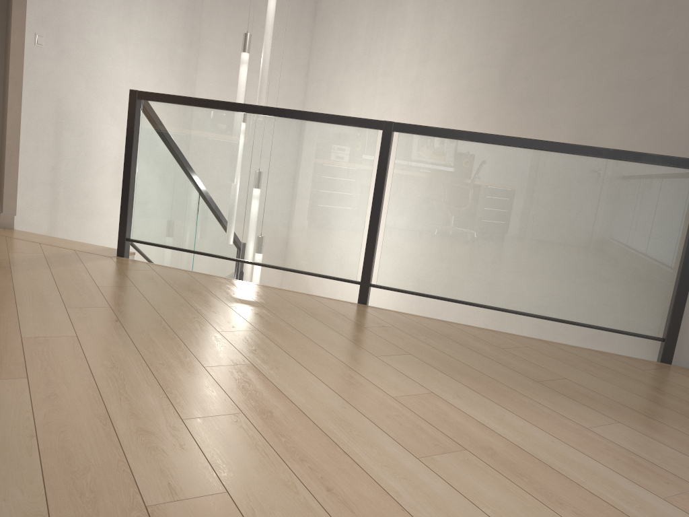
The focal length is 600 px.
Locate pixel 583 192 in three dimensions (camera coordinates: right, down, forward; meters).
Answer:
(1.19, -0.33, 2.98)

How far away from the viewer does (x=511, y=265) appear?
10.2 ft

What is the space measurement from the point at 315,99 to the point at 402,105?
5.26 ft

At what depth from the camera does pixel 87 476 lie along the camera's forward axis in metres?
1.33

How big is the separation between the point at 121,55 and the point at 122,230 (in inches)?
76.4

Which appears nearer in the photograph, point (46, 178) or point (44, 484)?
point (44, 484)

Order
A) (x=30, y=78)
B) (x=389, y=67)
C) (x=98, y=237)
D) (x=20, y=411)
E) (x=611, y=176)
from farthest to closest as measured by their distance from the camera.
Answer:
(x=389, y=67) > (x=98, y=237) > (x=30, y=78) > (x=611, y=176) > (x=20, y=411)

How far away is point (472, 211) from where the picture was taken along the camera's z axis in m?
3.12

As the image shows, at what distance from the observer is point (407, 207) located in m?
3.20

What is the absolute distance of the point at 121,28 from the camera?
4.76 meters

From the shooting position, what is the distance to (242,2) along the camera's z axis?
6.08 m

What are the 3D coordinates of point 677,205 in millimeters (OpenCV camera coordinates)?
(1607, -255, 2881)

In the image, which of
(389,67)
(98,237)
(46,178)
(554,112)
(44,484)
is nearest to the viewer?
(44,484)

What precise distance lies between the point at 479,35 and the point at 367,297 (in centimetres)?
225

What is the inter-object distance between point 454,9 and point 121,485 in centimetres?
424

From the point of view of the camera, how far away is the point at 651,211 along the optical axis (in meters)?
2.91

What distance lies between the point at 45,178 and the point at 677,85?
4.02 meters

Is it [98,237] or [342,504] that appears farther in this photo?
[98,237]

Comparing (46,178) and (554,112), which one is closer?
(554,112)

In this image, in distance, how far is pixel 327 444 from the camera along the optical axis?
163cm

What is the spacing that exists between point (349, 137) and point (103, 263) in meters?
1.57

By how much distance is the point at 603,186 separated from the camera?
2953 millimetres

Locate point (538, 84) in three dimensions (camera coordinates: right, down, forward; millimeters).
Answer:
(1246, -1117, 3831)
